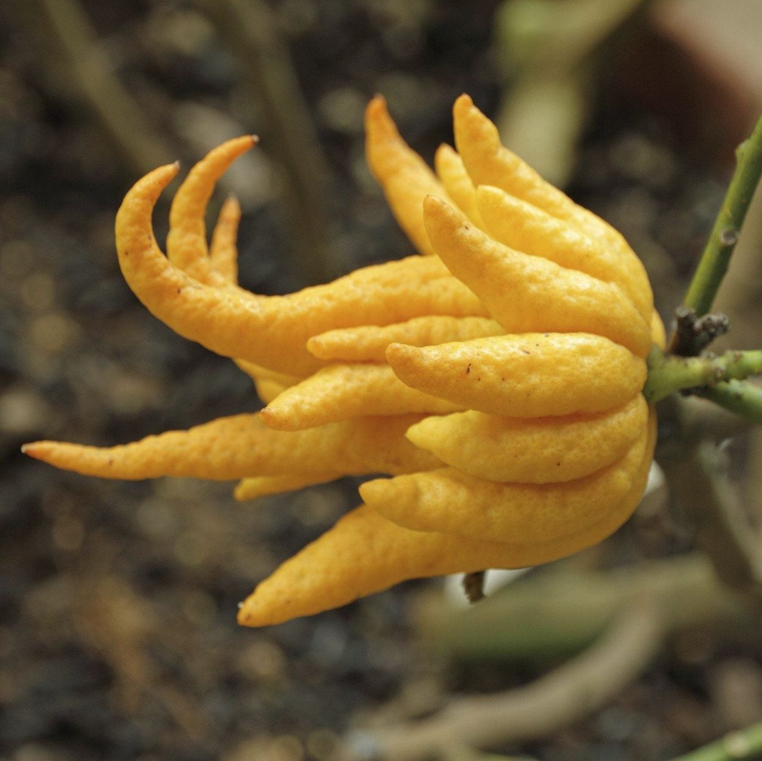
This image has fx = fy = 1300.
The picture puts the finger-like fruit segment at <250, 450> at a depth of 333 mm.
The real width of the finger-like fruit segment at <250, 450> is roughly 15 mm.
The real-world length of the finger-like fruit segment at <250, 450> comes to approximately 104 mm.
